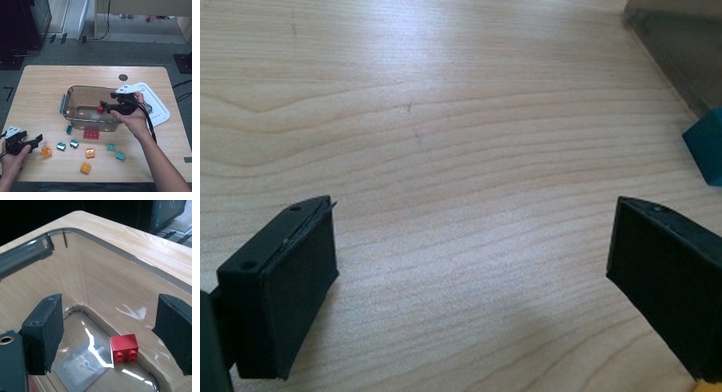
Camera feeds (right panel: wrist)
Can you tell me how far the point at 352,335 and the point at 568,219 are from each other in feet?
0.286

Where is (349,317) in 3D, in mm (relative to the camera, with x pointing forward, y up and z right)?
(98, -34, -32)

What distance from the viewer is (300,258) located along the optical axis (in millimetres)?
70

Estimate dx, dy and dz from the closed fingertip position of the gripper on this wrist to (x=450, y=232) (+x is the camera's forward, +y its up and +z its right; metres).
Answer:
(0.008, -0.006, -0.008)

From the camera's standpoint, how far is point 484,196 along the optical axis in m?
0.132

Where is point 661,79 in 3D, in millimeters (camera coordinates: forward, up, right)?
(211, 68, 116)

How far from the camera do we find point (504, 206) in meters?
0.132

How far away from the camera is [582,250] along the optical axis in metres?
0.132

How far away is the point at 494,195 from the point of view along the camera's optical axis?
0.439ft

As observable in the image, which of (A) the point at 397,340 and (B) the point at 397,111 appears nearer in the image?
(A) the point at 397,340

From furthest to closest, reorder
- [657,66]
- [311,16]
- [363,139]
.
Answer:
[657,66] > [311,16] > [363,139]

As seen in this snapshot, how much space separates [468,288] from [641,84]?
16.2 cm

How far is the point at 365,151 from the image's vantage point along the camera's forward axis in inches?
5.07

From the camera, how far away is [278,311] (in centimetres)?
6.2

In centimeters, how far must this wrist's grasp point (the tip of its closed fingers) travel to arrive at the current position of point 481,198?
2.0

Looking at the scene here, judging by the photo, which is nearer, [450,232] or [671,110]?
[450,232]

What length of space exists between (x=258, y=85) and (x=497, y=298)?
0.118m

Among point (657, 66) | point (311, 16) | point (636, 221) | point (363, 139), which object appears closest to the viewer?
point (636, 221)

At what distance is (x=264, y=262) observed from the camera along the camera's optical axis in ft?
0.196

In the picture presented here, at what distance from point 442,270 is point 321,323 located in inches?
1.52

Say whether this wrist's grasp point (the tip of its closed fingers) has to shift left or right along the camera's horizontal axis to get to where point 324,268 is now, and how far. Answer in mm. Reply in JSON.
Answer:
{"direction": "left", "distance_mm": 36}

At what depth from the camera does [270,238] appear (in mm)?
68

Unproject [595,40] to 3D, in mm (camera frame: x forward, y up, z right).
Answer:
(216, 94, 81)

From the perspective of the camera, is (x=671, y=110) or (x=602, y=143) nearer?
(x=602, y=143)

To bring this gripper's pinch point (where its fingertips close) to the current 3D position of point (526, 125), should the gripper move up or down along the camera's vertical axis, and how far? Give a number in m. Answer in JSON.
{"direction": "up", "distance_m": 0.038}

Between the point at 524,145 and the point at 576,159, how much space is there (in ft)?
0.079
